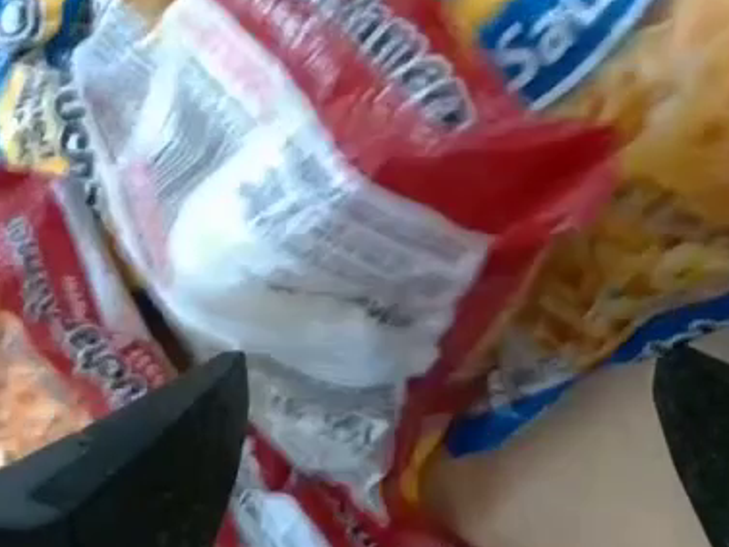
Give the two-axis move, ignoring depth, that centers the gripper on the red-and-silver packet @ (x=298, y=215). Give it in inches. Answer in a sentence.
Move 1.0 inches to the left and 1.2 inches up to align with the red-and-silver packet @ (x=298, y=215).
What's the distance to the red-and-silver packet @ (x=298, y=215) from the camera position, in inches? Tell me briefly.
3.5 inches.
